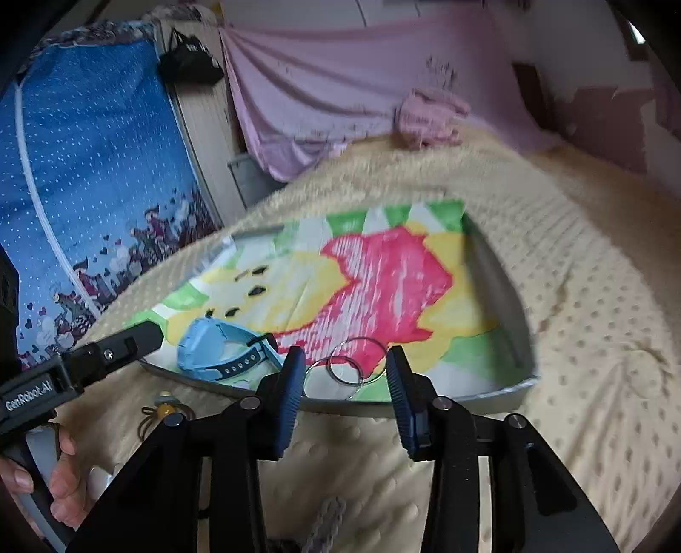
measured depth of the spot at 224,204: 127.9 cm
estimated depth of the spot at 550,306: 17.6 cm
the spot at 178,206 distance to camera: 89.7 cm
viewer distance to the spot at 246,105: 116.8 cm
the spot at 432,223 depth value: 29.7 cm
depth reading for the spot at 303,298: 26.3 cm
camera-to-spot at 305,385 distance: 17.6 cm
